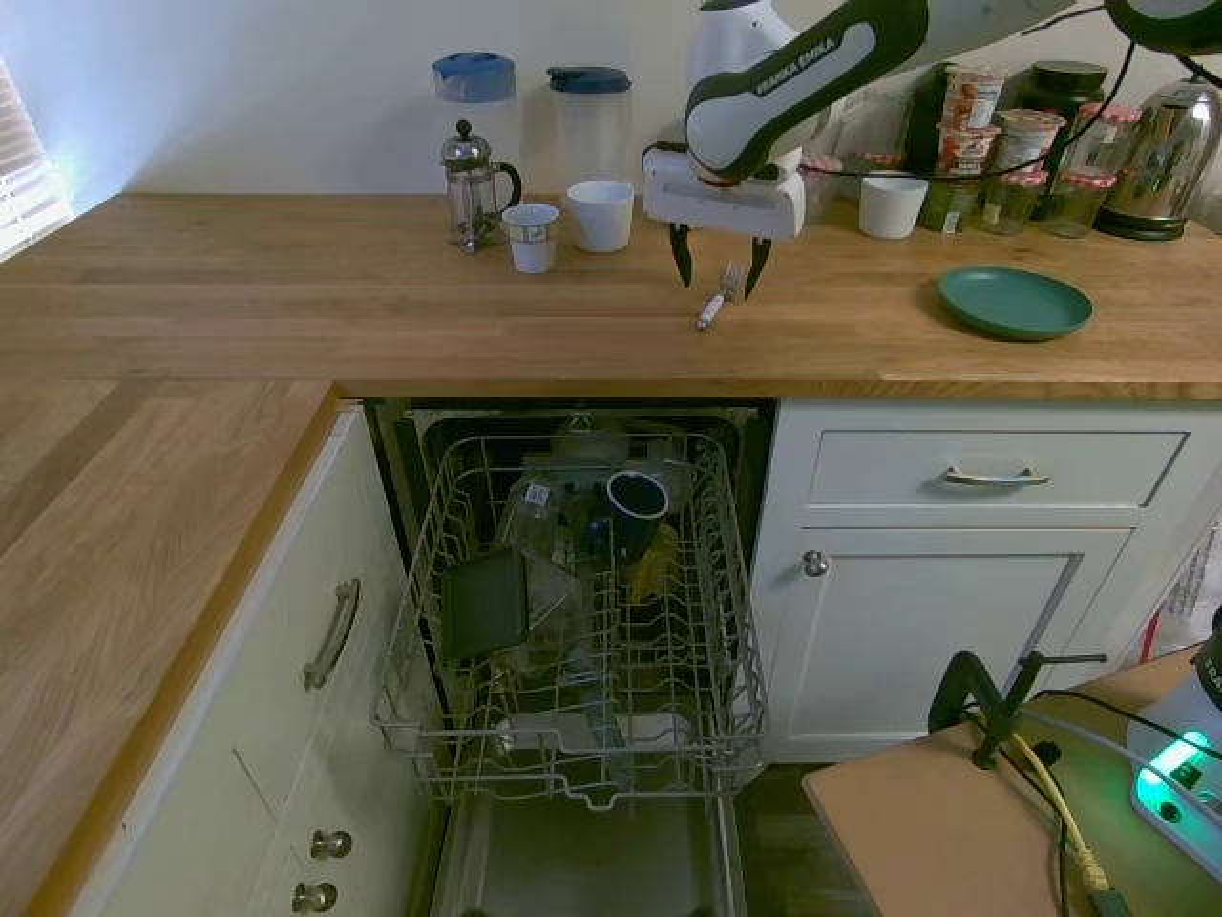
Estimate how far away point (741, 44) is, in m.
0.760
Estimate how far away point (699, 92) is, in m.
0.712
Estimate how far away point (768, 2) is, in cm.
75.3
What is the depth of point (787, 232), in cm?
89.7
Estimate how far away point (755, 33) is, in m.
0.749
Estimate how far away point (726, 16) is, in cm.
74.6
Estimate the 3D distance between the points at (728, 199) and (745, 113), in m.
0.222
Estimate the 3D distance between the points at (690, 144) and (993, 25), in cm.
27.4
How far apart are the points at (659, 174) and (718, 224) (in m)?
0.094
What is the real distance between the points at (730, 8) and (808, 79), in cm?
17.5
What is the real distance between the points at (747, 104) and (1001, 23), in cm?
20.5
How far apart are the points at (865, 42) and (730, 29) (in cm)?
20.8
